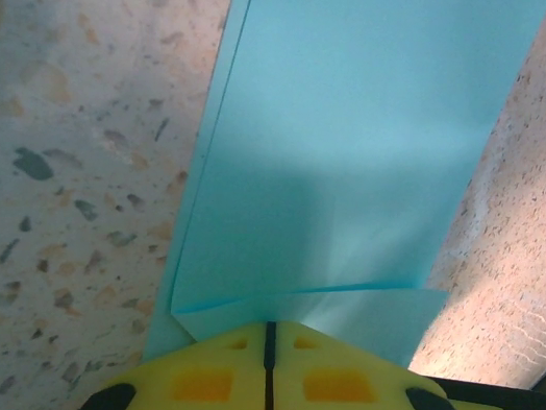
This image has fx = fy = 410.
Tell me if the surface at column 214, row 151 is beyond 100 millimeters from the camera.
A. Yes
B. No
B
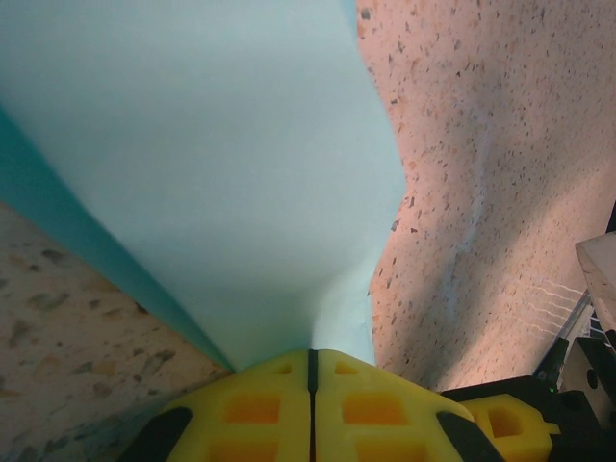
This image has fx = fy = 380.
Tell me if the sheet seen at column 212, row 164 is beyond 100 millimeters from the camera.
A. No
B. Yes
A
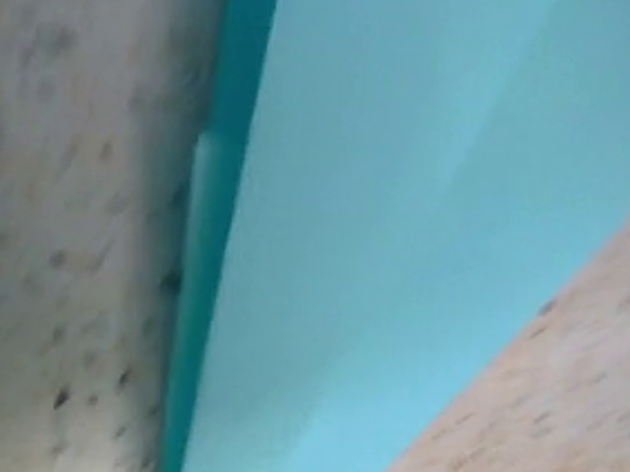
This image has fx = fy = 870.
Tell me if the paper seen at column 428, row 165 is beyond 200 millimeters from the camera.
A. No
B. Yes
A
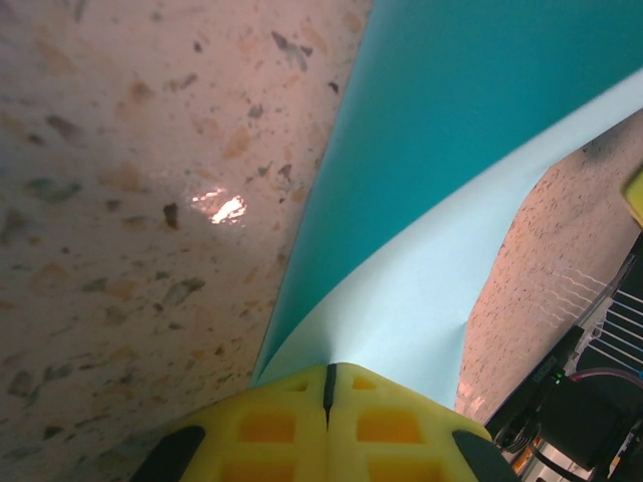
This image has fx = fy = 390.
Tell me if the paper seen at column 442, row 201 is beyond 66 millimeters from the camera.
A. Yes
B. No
A
